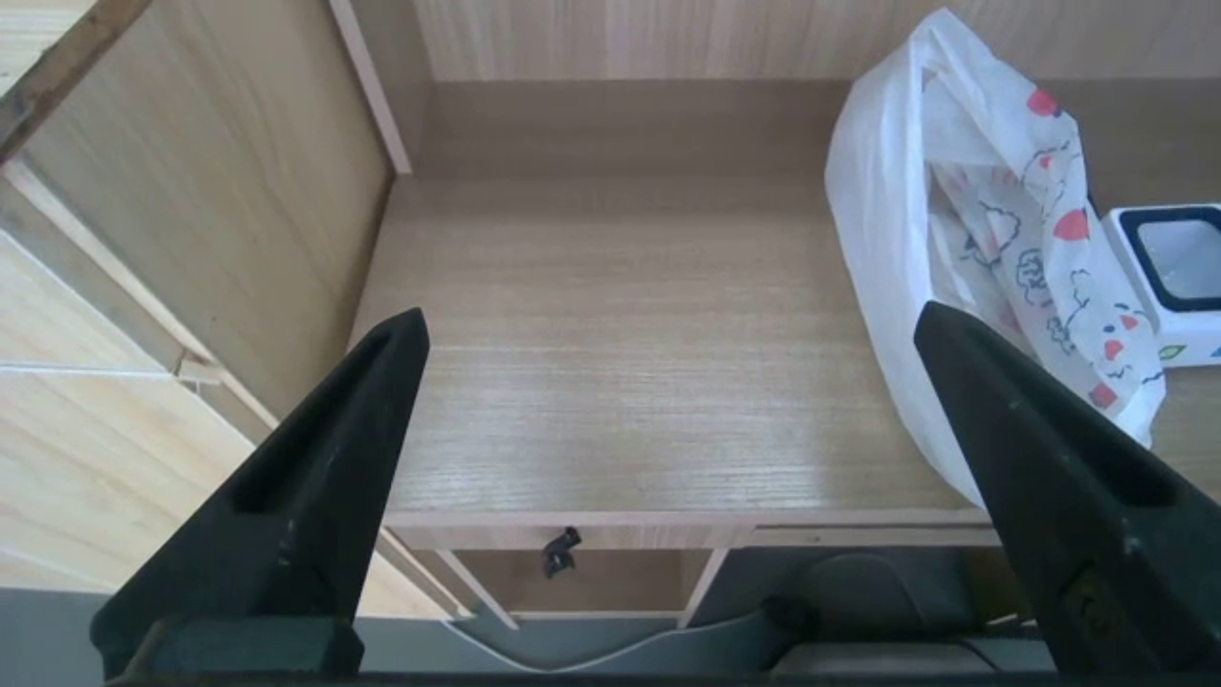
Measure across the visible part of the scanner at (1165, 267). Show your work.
True size ≈ 12.3 cm
Opposite edges: (1162, 207), (1170, 367)
Size in the image = √((1170 − 1162)² + (367 − 207)²) = 160 px
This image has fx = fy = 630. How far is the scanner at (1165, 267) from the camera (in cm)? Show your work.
Depth = focal length × true size / size in the image = 630 × 12.3 / 160 = 48.4 cm
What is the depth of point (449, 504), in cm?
41.5
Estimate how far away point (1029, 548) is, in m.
0.09
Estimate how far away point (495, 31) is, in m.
0.61
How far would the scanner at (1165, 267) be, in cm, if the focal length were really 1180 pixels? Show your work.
Depth = focal length × true size / size in the image = 1180 × 12.3 / 160 = 90.7 cm
